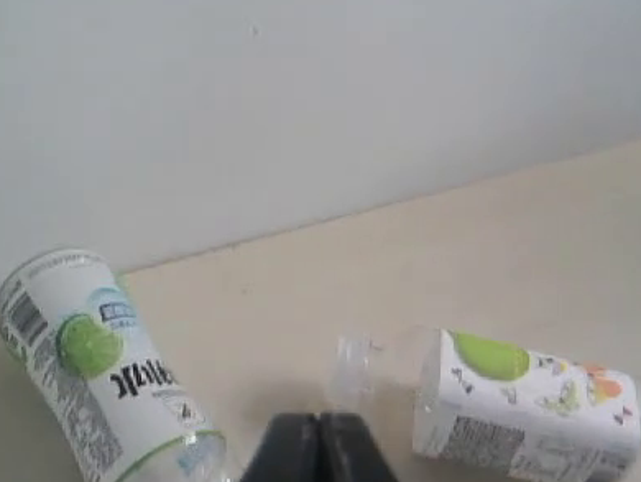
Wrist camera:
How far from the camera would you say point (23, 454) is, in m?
0.43 m or so.
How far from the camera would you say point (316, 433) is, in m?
0.11 m or so.
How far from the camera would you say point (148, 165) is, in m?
0.48 m or so.
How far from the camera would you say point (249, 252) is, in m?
0.56 m or so.
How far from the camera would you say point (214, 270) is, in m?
0.54 m or so.
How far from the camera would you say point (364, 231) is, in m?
0.60 m or so.
